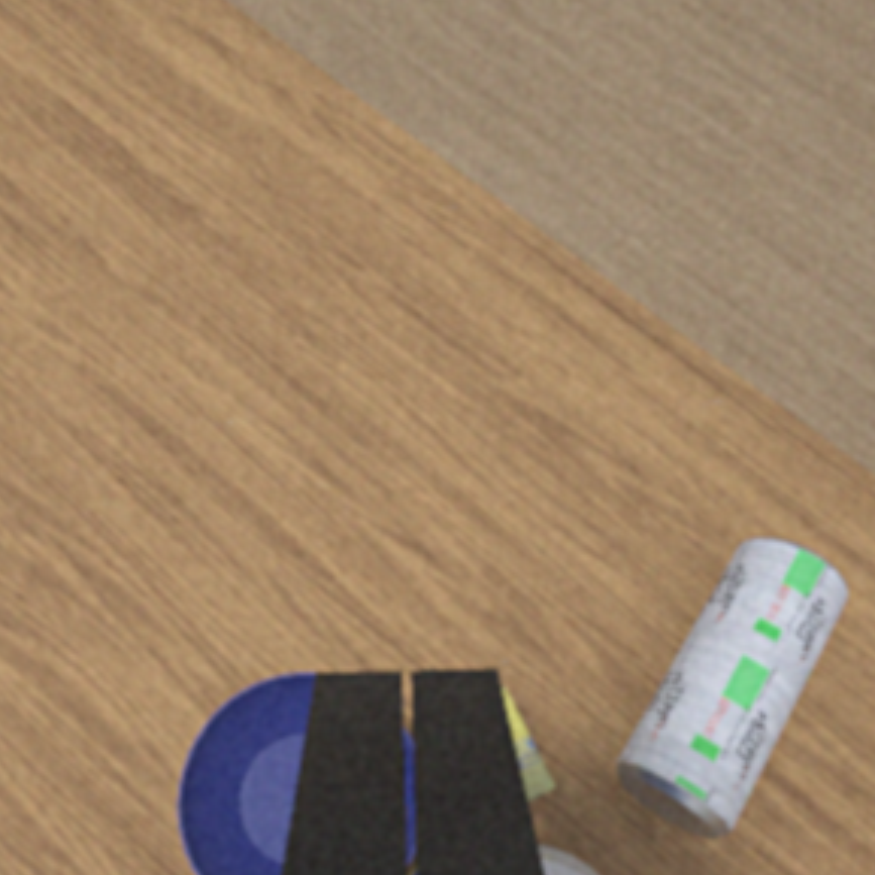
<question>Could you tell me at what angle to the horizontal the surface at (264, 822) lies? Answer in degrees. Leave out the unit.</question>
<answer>0</answer>
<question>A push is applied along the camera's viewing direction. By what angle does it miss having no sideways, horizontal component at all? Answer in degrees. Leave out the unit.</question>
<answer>25</answer>
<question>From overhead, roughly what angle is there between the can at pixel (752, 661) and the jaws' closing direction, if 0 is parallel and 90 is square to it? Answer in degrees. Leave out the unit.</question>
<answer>54</answer>
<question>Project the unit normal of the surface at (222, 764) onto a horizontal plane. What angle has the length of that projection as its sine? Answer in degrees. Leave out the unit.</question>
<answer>46</answer>
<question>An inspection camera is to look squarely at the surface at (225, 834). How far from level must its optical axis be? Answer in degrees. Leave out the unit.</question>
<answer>47</answer>
